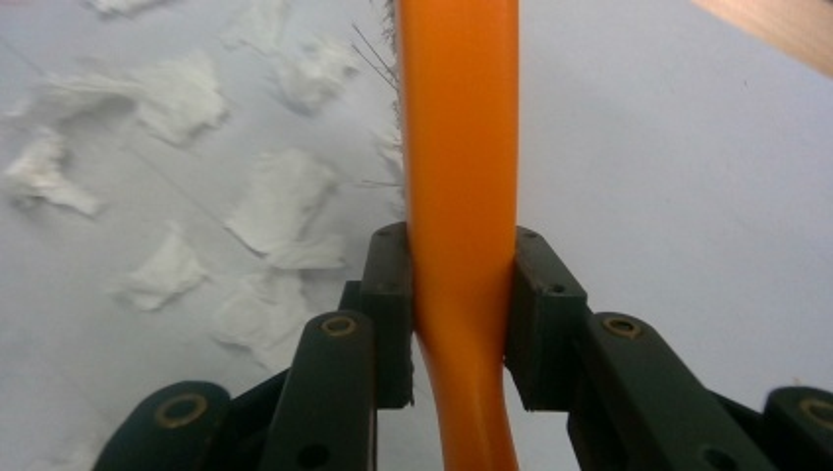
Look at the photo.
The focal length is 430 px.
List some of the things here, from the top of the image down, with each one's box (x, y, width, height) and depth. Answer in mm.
- white paper scrap: [275, 37, 83, 77]; 239 mm
- white paper scrap: [6, 51, 220, 94]; 227 mm
- white paper scrap: [4, 130, 98, 88]; 200 mm
- white paper scrap: [226, 149, 110, 104]; 214 mm
- white paper scrap: [118, 224, 90, 86]; 199 mm
- white paper scrap: [267, 234, 79, 35]; 209 mm
- white paper scrap: [212, 269, 98, 104]; 194 mm

